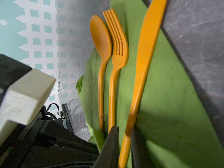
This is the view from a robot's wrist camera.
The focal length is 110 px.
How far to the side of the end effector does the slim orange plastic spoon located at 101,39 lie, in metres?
0.024 metres left to line up with the slim orange plastic spoon located at 101,39.
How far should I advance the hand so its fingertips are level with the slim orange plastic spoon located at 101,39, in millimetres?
That'd be 63 millimetres.
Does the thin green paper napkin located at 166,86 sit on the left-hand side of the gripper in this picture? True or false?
False
